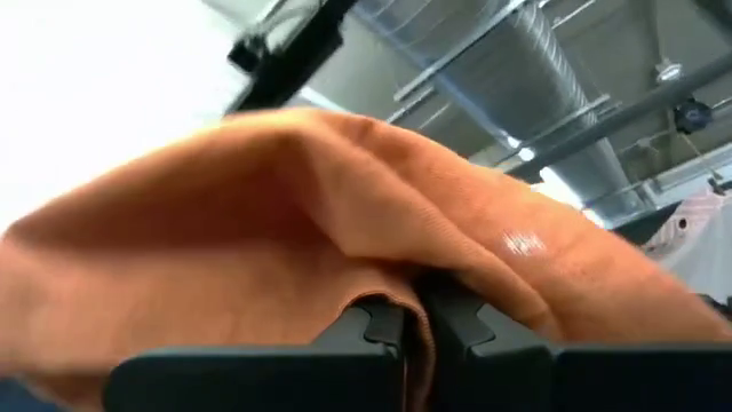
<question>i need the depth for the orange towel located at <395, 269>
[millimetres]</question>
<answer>89 mm</answer>
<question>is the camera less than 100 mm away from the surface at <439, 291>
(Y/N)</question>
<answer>Y</answer>
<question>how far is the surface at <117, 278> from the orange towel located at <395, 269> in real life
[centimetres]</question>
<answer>7.3 cm</answer>
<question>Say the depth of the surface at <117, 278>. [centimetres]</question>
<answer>9.7 cm</answer>
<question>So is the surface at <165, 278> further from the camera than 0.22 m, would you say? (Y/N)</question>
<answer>N</answer>
